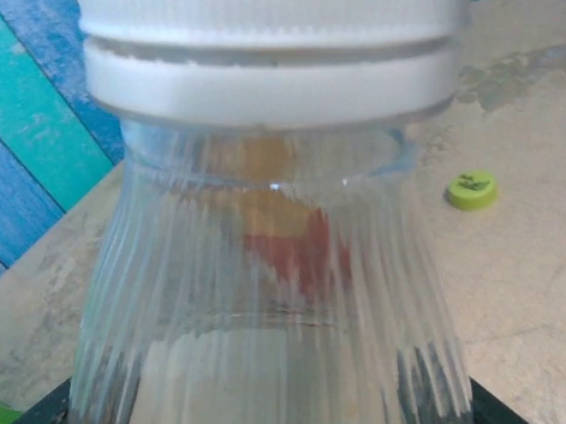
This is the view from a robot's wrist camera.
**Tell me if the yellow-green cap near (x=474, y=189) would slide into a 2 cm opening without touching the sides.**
No

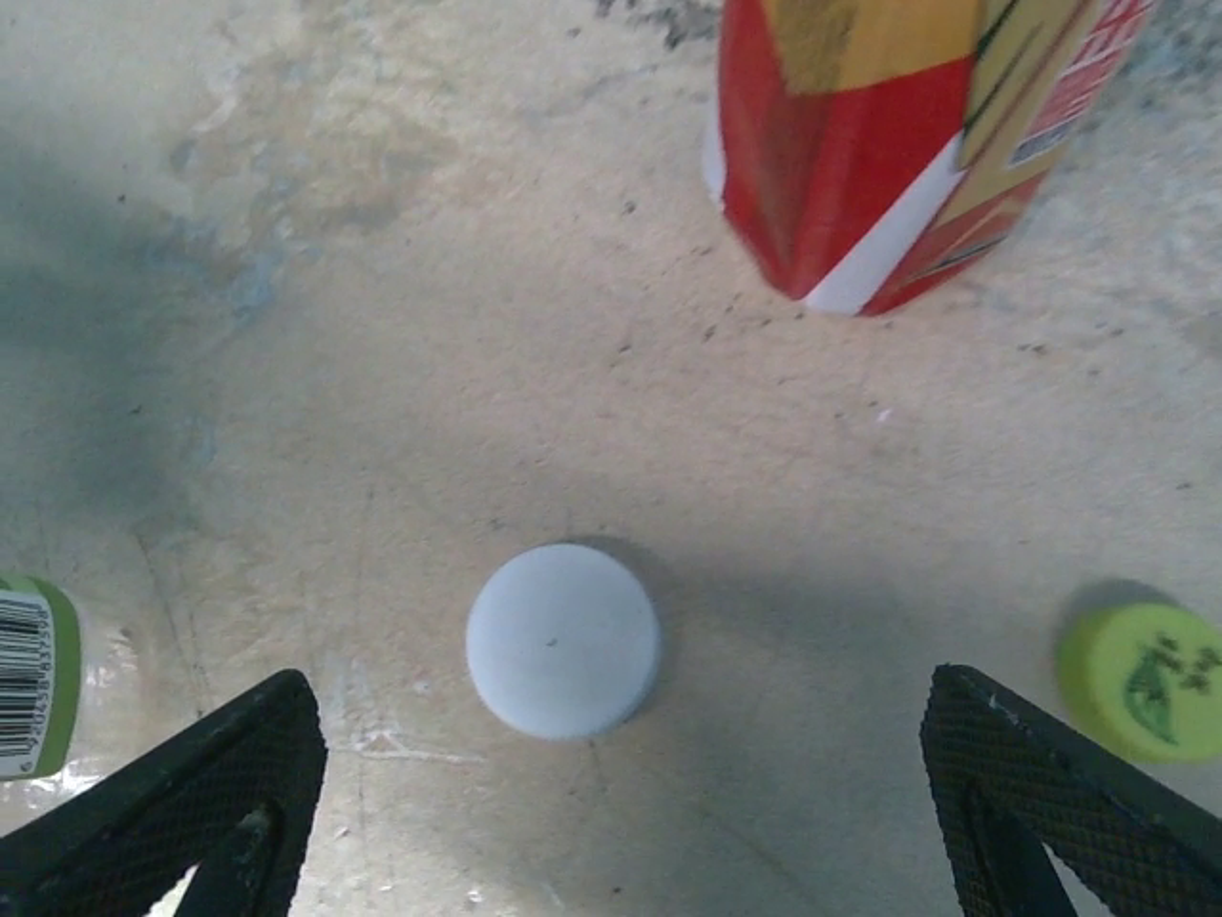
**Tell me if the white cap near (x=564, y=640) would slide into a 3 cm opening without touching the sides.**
No

